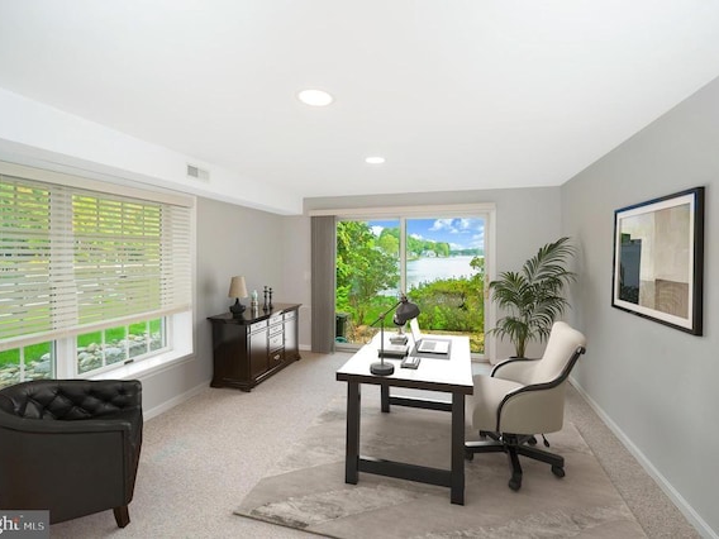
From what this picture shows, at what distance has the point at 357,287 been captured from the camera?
5428 mm

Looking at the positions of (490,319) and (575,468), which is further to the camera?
(490,319)

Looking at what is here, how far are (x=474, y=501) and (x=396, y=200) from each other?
371 cm

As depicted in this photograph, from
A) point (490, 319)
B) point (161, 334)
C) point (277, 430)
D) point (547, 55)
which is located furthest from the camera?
point (490, 319)

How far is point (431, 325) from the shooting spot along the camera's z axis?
512cm

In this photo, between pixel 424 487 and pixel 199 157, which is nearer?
pixel 424 487

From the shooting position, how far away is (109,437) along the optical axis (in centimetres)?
181

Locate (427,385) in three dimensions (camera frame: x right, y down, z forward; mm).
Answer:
(408, 693, 2136)

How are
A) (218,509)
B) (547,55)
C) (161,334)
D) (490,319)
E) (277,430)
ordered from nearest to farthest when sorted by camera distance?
1. (547,55)
2. (218,509)
3. (277,430)
4. (161,334)
5. (490,319)

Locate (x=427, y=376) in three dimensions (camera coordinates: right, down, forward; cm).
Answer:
(43, 67, 224)

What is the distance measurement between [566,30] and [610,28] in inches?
6.2

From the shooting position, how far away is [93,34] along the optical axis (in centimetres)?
138

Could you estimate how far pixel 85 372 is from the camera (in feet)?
9.69

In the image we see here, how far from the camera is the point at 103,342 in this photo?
10.2 feet

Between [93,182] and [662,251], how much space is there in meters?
4.03

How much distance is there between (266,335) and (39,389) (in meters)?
2.19

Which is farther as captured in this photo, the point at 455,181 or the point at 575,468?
the point at 455,181

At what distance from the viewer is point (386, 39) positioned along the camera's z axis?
1.39 m

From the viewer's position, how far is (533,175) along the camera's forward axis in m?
3.86

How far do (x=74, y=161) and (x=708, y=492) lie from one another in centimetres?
408

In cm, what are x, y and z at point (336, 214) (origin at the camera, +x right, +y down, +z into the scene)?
(-33, -80, 518)

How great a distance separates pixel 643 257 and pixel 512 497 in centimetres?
183

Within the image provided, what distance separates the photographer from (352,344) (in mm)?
5457
